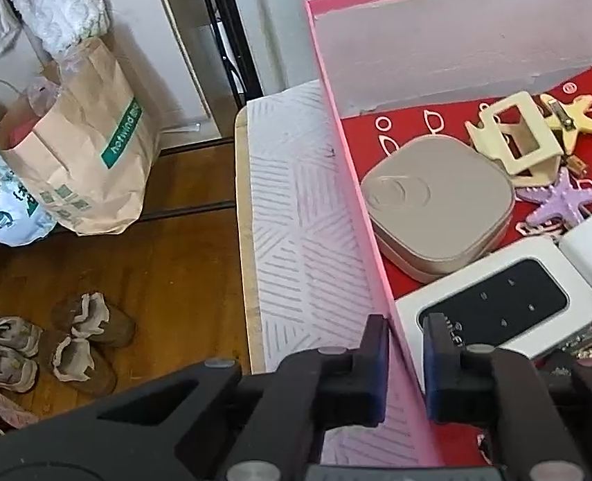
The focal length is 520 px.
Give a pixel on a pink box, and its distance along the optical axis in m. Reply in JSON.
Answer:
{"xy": [462, 46], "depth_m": 0.295}

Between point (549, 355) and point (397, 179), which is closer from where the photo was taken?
point (549, 355)

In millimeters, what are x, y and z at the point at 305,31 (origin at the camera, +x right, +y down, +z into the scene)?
(9, -453, 1067)

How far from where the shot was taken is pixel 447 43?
29.3 cm

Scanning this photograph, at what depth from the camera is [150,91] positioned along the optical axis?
1.259 m

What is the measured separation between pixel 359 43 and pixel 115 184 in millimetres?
839

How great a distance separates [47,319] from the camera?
1.205 metres

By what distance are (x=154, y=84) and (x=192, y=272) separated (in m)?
0.479

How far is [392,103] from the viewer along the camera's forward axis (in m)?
0.324

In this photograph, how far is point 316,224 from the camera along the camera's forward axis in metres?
0.303

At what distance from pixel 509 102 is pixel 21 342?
1204mm

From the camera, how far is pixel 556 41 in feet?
0.964

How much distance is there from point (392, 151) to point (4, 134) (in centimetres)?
96.3

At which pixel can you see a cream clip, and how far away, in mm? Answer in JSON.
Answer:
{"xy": [514, 136], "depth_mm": 272}

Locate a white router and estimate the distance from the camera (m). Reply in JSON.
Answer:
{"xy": [495, 301], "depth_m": 0.228}

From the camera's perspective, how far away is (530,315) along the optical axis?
21.8 cm

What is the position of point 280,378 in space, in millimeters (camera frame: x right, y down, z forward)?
(-3, 25, 92)

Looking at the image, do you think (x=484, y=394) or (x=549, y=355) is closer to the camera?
(x=484, y=394)

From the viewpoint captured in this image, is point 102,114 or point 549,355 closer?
point 549,355

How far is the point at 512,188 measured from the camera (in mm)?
250

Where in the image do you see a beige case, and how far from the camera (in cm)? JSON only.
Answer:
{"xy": [435, 213], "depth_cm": 25.2}
